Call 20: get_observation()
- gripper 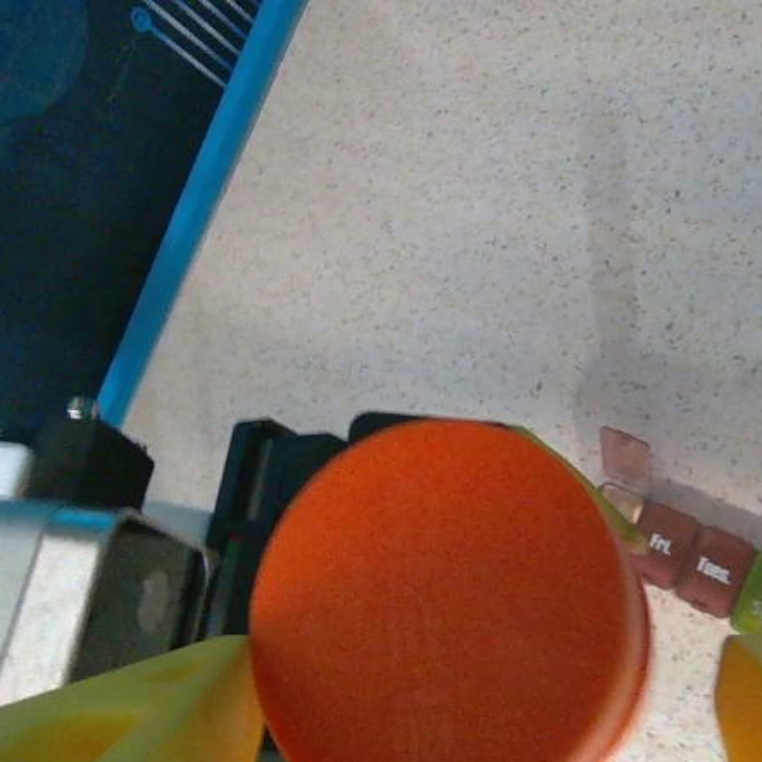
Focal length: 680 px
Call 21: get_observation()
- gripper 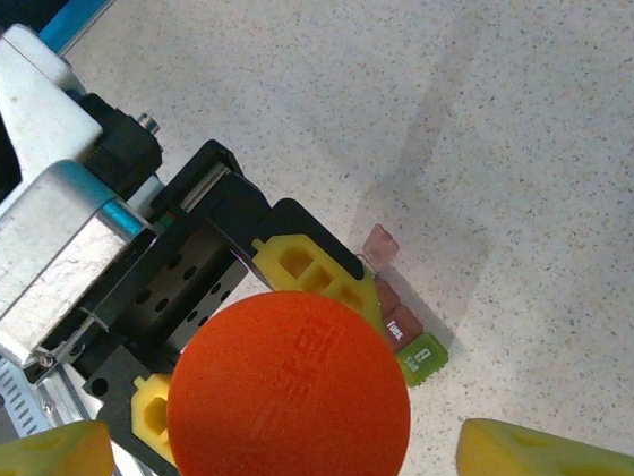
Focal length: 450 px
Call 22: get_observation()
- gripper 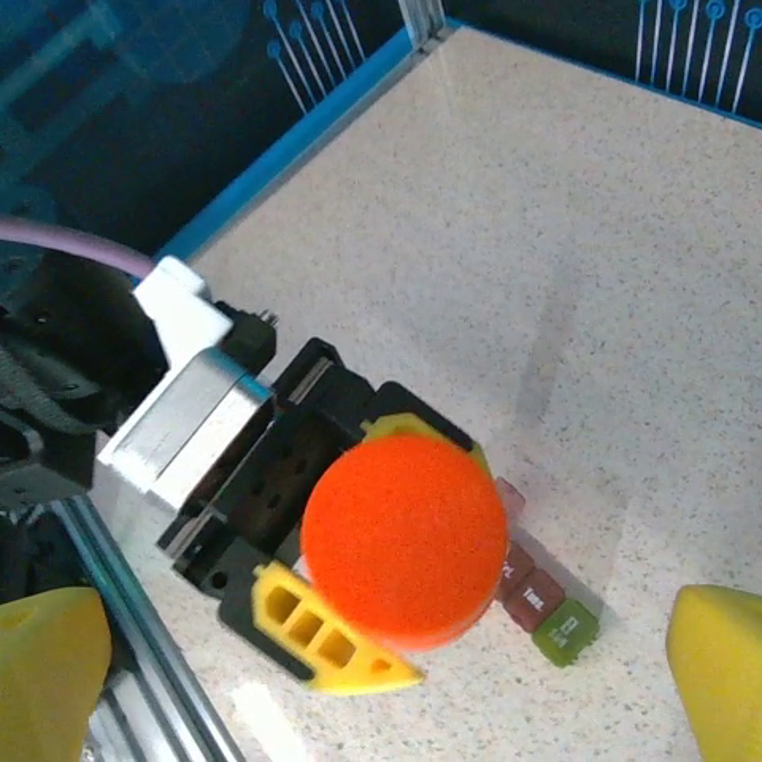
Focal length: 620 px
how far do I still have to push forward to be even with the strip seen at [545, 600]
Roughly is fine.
25cm
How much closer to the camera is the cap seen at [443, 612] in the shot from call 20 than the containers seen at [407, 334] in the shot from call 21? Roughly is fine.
27cm
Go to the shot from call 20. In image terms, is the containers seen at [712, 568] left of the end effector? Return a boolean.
false
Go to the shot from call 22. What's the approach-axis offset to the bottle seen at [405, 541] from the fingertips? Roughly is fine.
5cm
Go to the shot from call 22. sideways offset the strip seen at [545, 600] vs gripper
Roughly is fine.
11cm right
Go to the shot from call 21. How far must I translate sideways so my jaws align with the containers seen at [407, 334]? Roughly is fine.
10cm right
